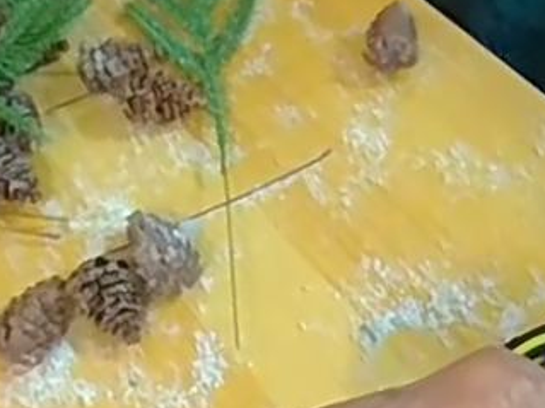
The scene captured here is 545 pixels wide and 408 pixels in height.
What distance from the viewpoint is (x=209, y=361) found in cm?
36.6

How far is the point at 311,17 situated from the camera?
450mm

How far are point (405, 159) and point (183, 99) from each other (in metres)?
0.10

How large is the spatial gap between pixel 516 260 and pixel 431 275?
0.112 feet

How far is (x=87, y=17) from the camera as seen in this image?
458 mm

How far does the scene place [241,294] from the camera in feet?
1.24

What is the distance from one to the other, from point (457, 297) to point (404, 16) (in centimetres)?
13.2

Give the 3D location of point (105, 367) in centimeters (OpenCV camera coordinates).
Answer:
(-6.2, 6.1, 36.8)

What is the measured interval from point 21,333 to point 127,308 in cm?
3.8

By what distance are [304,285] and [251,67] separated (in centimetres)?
11.2

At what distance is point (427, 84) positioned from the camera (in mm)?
424

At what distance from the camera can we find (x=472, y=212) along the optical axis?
1.278ft

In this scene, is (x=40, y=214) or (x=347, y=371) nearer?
(x=347, y=371)

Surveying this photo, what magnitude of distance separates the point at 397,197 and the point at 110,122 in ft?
0.43

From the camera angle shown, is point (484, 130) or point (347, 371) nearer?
point (347, 371)

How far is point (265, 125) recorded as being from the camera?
421 mm

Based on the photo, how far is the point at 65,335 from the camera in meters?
0.38

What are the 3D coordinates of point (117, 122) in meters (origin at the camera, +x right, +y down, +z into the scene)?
(-0.067, -0.036, 0.429)

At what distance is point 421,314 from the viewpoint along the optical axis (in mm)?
368

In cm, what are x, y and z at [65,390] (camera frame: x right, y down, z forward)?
(-7.6, 6.9, 36.5)
